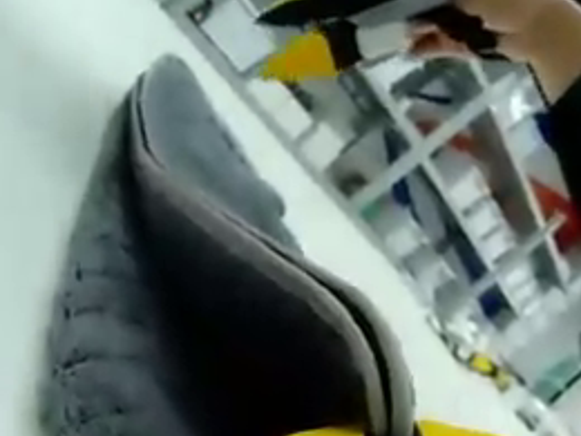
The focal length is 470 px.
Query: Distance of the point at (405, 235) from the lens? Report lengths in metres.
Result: 3.396 metres.
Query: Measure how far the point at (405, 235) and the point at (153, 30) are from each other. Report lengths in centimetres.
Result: 294.3 centimetres.
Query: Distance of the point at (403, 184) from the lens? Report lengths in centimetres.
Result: 394.1 centimetres.
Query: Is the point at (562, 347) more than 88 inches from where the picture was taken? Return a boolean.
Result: True
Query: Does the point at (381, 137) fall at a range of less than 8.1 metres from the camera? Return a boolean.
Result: True
